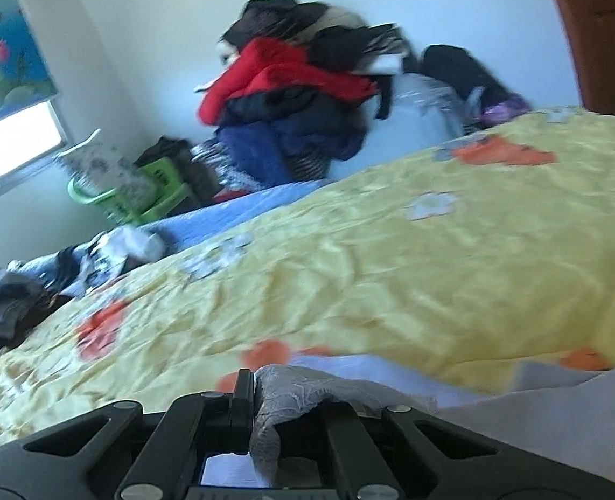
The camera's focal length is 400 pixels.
Question: What depth does the camera see the point at column 516, row 15 at?
Answer: 1.40m

Question: From where this photo was taken, how far away is the point at column 111, row 312?
Answer: 0.50m

Question: Which one is deeper in the image, the point at column 313, row 352 or the point at column 475, row 476?
Answer: the point at column 313, row 352

